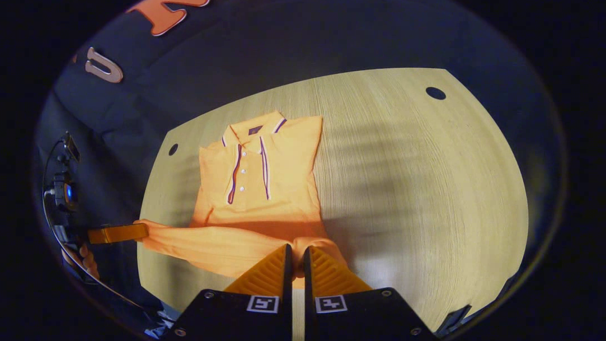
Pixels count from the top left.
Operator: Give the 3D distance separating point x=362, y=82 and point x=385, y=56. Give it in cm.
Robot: Looks like 11.9 cm.
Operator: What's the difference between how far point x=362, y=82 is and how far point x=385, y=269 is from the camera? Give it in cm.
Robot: Depth difference is 19.5 cm.
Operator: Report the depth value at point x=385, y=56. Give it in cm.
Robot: Its depth is about 35.4 cm.
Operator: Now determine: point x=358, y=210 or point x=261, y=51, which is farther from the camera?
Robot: The farther one is point x=261, y=51.
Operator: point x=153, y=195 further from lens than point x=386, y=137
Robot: Yes
